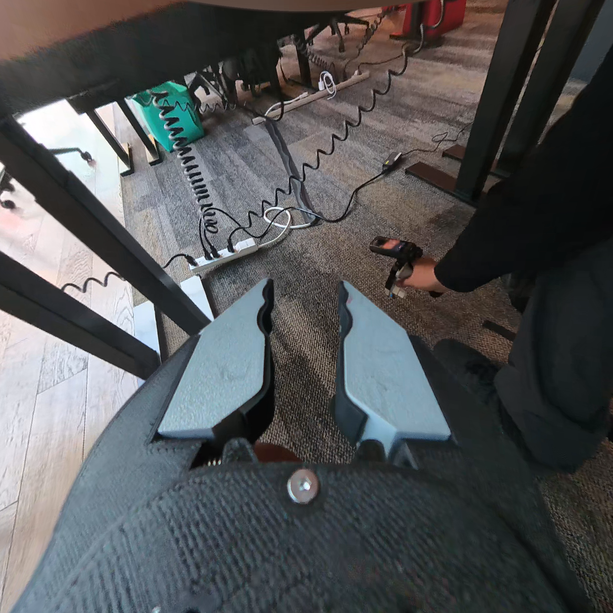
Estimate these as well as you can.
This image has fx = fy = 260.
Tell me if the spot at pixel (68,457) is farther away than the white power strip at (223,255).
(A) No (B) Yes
A
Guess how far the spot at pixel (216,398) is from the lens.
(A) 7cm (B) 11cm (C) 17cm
A
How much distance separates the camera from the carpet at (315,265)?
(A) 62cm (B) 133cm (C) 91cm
C
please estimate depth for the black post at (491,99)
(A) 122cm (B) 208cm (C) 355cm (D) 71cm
D
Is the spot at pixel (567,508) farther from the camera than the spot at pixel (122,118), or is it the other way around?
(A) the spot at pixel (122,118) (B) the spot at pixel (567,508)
A
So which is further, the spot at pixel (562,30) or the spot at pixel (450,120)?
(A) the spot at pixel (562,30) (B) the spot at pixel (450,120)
B
